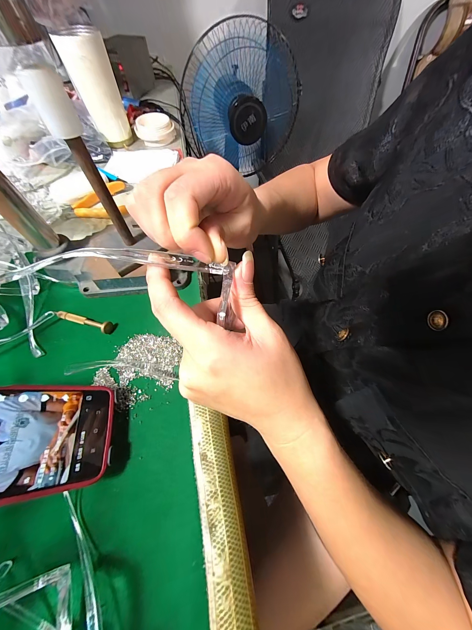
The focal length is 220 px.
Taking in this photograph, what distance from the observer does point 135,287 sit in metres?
0.31

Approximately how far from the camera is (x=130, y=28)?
686 mm

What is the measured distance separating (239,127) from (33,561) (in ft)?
2.66

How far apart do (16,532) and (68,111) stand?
357mm

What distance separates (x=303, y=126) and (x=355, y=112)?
22.3 cm

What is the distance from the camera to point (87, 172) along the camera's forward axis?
0.735ft

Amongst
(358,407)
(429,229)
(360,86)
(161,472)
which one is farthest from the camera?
(360,86)

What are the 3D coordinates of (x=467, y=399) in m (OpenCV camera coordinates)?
(0.140, 0.050, 0.130)

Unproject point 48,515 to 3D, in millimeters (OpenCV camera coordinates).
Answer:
(-169, 181, 213)

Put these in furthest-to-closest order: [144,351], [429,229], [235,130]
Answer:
[235,130] > [144,351] > [429,229]

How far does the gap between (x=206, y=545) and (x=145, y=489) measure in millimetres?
69

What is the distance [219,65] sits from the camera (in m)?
0.52

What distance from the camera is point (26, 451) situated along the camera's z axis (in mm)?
181

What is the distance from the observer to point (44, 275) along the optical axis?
32.2cm

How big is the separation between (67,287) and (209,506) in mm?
325

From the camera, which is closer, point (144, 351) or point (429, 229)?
point (429, 229)

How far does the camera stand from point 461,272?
144 millimetres

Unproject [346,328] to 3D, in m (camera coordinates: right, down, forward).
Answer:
(0.104, 0.012, 0.204)

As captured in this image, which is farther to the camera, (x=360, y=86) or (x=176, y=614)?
(x=360, y=86)

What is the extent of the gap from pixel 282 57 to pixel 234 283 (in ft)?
2.44

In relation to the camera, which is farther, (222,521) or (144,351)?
(144,351)

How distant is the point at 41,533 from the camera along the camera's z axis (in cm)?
20.5

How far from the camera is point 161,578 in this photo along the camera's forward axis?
0.604ft
